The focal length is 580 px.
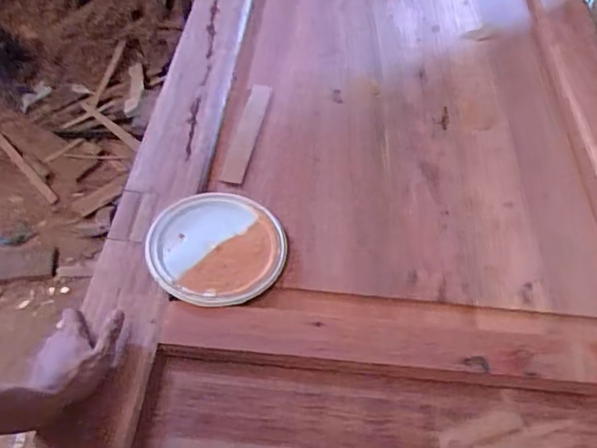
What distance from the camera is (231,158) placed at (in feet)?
3.101

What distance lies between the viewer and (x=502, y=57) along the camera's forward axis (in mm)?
1181

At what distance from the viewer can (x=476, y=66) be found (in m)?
1.123

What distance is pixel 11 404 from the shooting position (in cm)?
56.1

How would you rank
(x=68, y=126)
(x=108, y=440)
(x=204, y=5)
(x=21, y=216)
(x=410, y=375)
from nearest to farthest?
(x=108, y=440) < (x=410, y=375) < (x=204, y=5) < (x=21, y=216) < (x=68, y=126)

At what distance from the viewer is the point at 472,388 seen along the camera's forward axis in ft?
2.187

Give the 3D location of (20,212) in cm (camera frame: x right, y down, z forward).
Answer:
(-94.5, -4.1, 195.8)

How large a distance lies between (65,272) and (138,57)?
3.105ft

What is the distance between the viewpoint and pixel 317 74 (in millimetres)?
1083

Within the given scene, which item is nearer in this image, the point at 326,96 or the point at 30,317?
the point at 326,96

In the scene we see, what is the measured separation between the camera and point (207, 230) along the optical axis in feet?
2.591

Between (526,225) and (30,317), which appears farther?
(30,317)

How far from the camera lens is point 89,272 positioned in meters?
1.847

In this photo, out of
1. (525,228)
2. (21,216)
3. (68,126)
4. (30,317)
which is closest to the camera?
(525,228)

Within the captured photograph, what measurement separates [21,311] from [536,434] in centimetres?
160.1

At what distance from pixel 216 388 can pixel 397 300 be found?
0.835ft

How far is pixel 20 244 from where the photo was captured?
6.075ft

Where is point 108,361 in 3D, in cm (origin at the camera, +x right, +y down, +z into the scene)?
(-20.9, 15.1, 63.3)

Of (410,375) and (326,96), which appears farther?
(326,96)

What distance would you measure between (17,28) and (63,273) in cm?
130.3

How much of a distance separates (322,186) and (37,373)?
1.544 ft

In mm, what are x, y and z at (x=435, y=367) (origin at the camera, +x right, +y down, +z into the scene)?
(161, 169, 680)

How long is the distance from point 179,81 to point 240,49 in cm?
18.8
